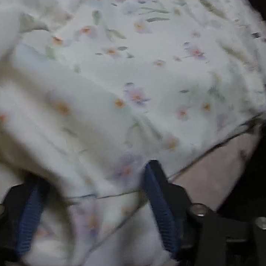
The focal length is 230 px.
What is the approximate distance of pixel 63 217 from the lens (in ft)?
0.352

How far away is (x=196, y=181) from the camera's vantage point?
0.215 meters

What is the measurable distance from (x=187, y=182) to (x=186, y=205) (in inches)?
4.51

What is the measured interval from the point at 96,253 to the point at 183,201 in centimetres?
7.1

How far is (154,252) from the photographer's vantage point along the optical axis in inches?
6.22

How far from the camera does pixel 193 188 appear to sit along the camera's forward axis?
0.694 ft

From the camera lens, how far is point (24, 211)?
0.247ft

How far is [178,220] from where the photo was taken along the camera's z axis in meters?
0.087

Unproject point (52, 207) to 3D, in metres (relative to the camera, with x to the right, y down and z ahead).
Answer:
(-0.039, 0.038, 0.105)

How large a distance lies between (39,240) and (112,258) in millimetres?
57

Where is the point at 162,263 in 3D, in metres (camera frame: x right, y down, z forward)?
(0.028, 0.106, 0.164)

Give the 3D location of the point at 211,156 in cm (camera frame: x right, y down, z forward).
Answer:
(8.3, 2.6, 23.2)

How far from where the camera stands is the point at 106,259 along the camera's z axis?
0.134 meters

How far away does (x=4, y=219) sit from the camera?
6.8 cm

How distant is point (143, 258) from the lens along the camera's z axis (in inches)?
5.97

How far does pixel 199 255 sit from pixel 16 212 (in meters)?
0.066
